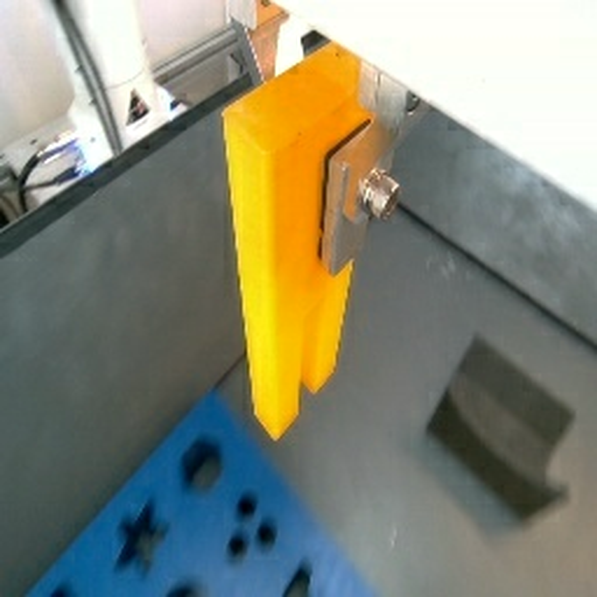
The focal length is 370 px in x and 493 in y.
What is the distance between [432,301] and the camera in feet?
1.69

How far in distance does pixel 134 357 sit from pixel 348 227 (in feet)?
1.07

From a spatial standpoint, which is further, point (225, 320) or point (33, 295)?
point (225, 320)

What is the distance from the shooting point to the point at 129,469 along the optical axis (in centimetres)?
39.1

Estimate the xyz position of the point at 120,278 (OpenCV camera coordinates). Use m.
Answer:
(-0.181, -0.018, 0.383)

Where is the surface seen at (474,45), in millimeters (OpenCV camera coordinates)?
(35, -37, 69)

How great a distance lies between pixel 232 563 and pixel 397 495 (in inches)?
7.20

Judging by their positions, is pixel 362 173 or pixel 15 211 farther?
pixel 15 211

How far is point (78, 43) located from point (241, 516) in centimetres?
45.0

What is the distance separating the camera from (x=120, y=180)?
38.3cm

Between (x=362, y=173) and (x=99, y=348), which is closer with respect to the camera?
(x=362, y=173)

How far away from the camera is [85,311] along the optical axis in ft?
1.20

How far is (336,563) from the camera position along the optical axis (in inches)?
12.46

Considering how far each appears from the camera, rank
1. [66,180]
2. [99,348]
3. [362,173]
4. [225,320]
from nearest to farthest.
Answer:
[362,173]
[99,348]
[225,320]
[66,180]

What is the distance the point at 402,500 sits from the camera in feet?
1.28

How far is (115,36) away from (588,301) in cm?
66.4

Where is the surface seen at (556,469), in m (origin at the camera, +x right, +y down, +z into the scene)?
(0.296, 0.142, 0.404)

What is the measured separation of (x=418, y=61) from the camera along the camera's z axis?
0.248 feet

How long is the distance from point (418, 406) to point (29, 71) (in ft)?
2.59

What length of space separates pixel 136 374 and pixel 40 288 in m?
0.11

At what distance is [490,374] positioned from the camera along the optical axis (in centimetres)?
43.7

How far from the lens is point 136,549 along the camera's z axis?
1.098 ft

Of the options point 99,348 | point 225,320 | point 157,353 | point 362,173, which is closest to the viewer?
point 362,173
